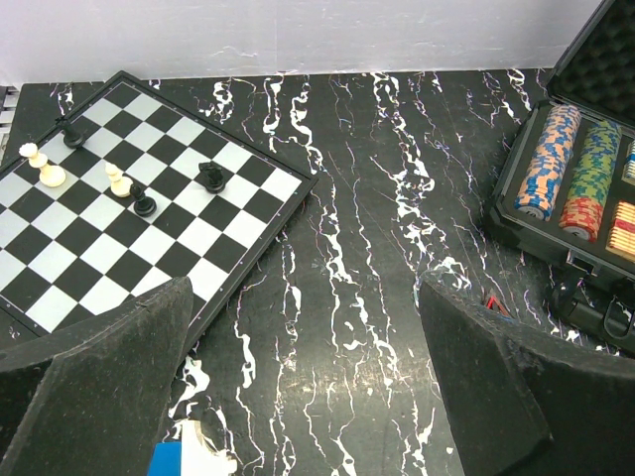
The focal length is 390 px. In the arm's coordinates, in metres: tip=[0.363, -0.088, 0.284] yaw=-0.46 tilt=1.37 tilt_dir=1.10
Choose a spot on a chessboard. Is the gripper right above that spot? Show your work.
Chessboard: pixel (80, 255)
Going straight down, the gripper lands at: (286, 385)
Gap right in the image ≈ -0.222 m
Gap up in the image ≈ 0.122 m
Image right, in the arm's axes = (cos(yaw), sin(yaw)) = (cos(-0.46), sin(-0.46)) = (0.896, -0.444)
Image up, in the arm's axes = (-sin(yaw), cos(yaw)) = (0.444, 0.896)
Move = gap right × image right + gap up × image up = -0.222 × (0.896, -0.444) + 0.122 × (0.444, 0.896) = (-0.145, 0.208) m
Target = tip + move = (0.363, -0.088) + (-0.145, 0.208) = (0.218, 0.120) m
Distance to move = √((-0.145)² + 0.208²) = 0.254 m
Lined up (within 0.02 m)? 0.254 ≥ 0.02, so no
